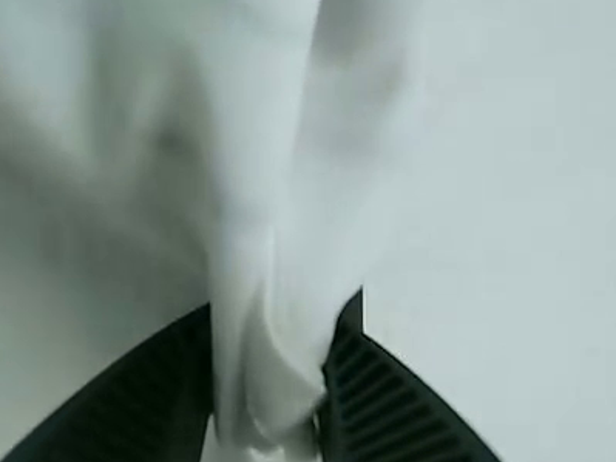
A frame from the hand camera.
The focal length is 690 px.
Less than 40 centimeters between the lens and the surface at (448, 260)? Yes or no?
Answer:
yes
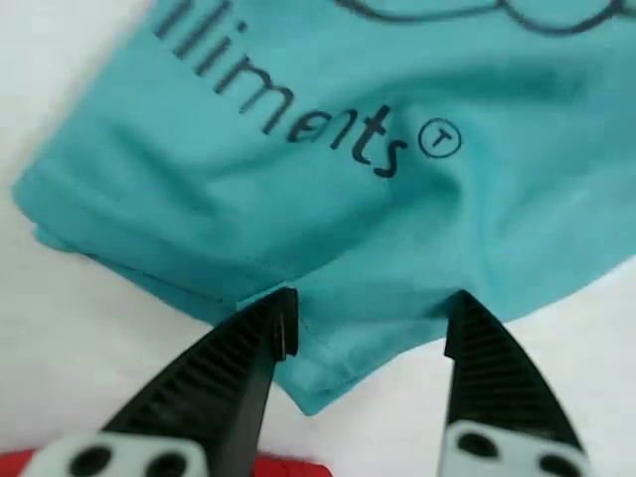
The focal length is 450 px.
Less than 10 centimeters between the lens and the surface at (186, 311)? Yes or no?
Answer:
no
